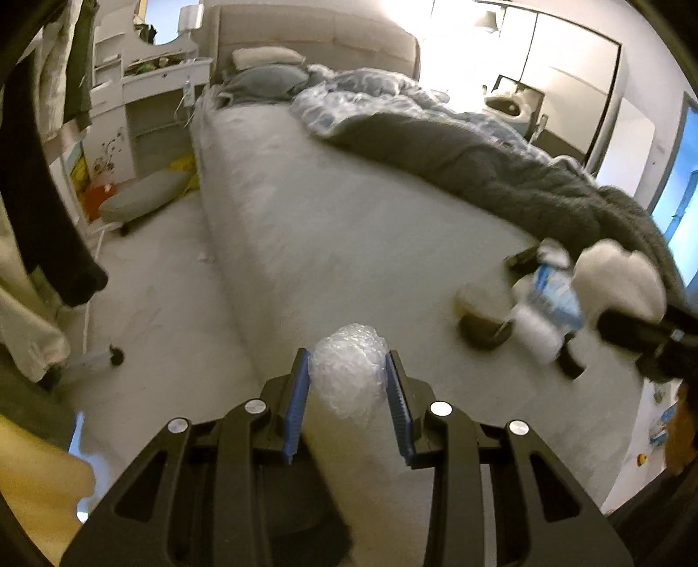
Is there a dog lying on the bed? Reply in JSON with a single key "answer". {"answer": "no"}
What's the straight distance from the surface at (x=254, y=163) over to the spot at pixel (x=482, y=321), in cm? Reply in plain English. The vector from the surface at (x=254, y=163) to the spot at pixel (x=482, y=321) has a length of 42.6 cm.
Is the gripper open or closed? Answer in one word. Open
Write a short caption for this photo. A bedroom with an unmade bed and clothes hanging on a rack, seen from behind a gripper.
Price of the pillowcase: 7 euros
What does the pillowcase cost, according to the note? The pillowcase costs 7 euros.
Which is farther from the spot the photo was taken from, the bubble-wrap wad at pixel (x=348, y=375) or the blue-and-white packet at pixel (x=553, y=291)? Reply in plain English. Of the bubble-wrap wad at pixel (x=348, y=375) and the blue-and-white packet at pixel (x=553, y=291), the more remote from the camera is the blue-and-white packet.
